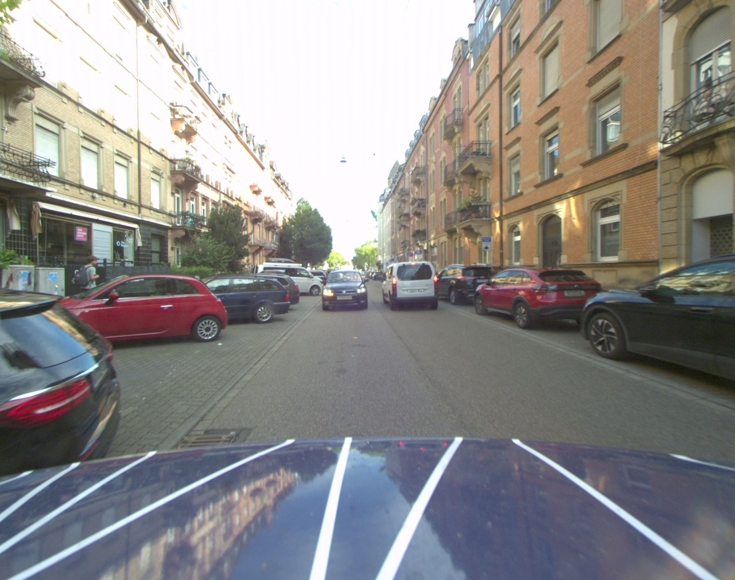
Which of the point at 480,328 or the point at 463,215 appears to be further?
the point at 463,215

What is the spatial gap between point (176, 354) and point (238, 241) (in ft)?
59.4

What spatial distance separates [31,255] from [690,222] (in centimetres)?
2059

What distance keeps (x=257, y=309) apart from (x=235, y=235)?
590 inches

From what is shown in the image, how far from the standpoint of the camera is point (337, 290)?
12.6 m

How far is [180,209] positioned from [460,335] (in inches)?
873

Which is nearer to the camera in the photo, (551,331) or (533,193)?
(551,331)

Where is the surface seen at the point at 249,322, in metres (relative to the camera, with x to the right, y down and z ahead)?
(-3.48, 0.95, 9.40)

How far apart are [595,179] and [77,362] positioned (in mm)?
13470

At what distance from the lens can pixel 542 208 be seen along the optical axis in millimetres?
13809

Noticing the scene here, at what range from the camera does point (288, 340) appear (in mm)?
8107

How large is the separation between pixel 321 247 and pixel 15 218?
134 ft

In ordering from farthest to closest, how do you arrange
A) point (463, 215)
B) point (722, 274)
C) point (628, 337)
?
1. point (463, 215)
2. point (628, 337)
3. point (722, 274)

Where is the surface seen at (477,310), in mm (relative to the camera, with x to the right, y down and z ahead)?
(3462, 646, 10657)

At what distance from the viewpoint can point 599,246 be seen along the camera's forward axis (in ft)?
36.8

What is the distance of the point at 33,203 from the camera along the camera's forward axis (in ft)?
37.4

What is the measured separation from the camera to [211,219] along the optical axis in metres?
22.4

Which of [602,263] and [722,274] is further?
[602,263]

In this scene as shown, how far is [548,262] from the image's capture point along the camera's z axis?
14261mm

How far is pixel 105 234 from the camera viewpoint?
1508 centimetres

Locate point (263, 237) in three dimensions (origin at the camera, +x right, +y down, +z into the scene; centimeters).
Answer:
(-1451, -719, 4390)

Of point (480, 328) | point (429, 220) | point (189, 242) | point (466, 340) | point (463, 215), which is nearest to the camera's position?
point (466, 340)

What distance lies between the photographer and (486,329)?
8.87 metres
